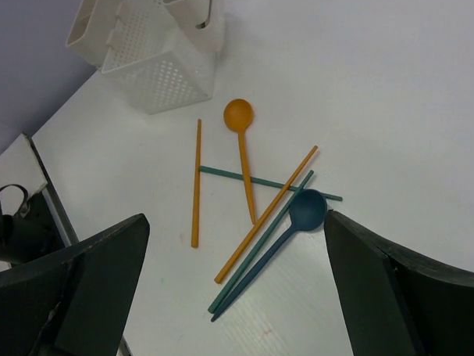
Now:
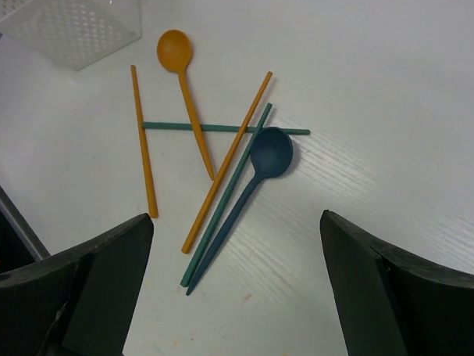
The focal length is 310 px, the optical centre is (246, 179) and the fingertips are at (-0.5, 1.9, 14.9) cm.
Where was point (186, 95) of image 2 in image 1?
[242, 151]
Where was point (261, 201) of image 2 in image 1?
[293, 249]
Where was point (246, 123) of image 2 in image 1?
[290, 182]
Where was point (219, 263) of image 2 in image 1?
[246, 297]
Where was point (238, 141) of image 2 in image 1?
[281, 195]
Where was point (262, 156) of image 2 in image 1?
[300, 211]
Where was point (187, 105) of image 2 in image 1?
[241, 159]
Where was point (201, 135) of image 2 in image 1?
[249, 185]
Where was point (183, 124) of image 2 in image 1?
[235, 174]
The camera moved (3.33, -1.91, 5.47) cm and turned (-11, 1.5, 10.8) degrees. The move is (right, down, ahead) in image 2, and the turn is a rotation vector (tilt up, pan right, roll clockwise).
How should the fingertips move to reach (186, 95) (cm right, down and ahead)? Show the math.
In image 1: (242, 151)
Lens distortion: small
With the camera's turn undone = (242, 151) rotated by (11, -1.5, -10.8) degrees = (222, 92)
Parallax in x = 222 − 186 = 36 px
Pixels from centre = 222 − 246 = -24 px
Depth = (focal length × move right − pixels from centre × move ahead) / parallax = (310 × 3.33 − (-24) × 5.47) / 36 = (1032.3 − (-131.28)) / 36 = 1163.58 / 36 = 32.3 cm
Right of the camera = (x − centre x) × depth / focal length = (186 − 246) × 32.3 / 310 = -6.3 cm
Down from the camera = (y − centre y) × depth / focal length = (95 − 179) × 32.3 / 310 = -8.8 cm
From the fingertips = (right, down, depth) − fingertips = (-6.3, -8.8, 32.3) − (-0.5, 1.9, 14.9) = (-5.8, -10.7, 17.4) cm
Between the fingers? no
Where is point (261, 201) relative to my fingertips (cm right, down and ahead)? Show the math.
In image 1: (293, 249)
Lens distortion: small
With the camera's turn undone = (293, 249) rotated by (11, -1.5, -10.8) degrees = (290, 180)
Parallax in x = 290 − 261 = 29 px
Pixels from centre = 290 − 246 = 44 px
Depth = (focal length × move right − pixels from centre × move ahead) / parallax = (310 × 3.33 − 44 × 5.47) / 29 = (1032.3 − 240.68) / 29 = 791.62 / 29 = 27.3 cm
Right of the camera = (x − centre x) × depth / focal length = (261 − 246) × 27.3 / 310 = 1.3 cm
Down from the camera = (y − centre y) × depth / focal length = (201 − 179) × 27.3 / 310 = 1.9 cm
From the fingertips = (right, down, depth) − fingertips = (1.3, 1.9, 27.3) − (-0.5, 1.9, 14.9) = (1.8, 0.0, 12.4) cm
Between the fingers? no
